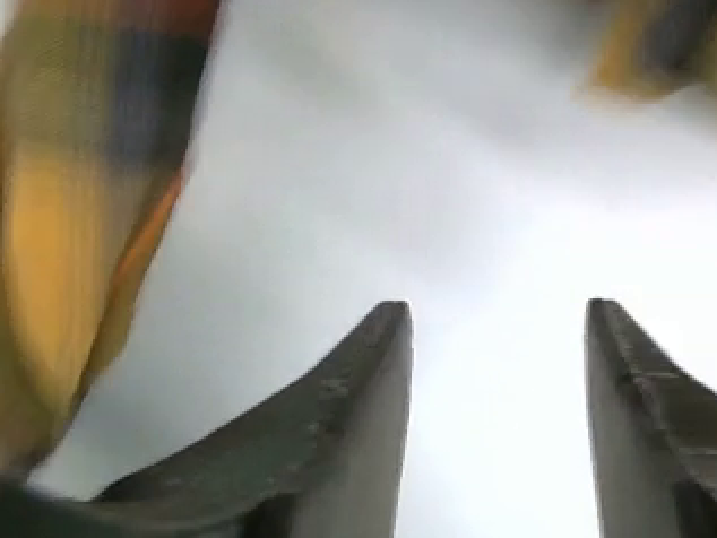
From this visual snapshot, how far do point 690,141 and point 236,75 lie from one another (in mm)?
132

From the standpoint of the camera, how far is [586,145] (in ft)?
0.80

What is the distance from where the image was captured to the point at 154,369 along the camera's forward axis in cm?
27.9

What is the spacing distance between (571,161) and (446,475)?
10.4cm

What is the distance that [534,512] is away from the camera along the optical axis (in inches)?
10.62

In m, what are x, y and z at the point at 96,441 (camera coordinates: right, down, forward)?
(-0.079, 0.052, 0.286)

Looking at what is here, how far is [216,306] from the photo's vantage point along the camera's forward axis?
27.2 cm

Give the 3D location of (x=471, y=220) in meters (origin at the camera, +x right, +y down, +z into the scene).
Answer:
(0.033, -0.015, 0.255)

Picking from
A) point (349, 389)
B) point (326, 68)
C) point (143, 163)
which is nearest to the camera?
point (349, 389)

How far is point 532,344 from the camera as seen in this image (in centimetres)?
25.9

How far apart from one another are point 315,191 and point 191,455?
176 millimetres

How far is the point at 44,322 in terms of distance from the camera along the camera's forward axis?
0.20 m

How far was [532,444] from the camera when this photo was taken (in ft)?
0.87

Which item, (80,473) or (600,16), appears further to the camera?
(80,473)

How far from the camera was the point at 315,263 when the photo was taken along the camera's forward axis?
0.868 feet

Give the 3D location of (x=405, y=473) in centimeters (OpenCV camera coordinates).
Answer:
(1.5, 6.3, 27.4)

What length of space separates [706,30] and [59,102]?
14.5 cm

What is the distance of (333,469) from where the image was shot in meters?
0.09

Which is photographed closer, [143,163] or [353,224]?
[143,163]

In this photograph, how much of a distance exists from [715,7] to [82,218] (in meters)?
0.15

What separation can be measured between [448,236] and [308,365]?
5.8 cm

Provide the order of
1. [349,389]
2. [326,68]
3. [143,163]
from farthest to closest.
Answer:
1. [326,68]
2. [143,163]
3. [349,389]
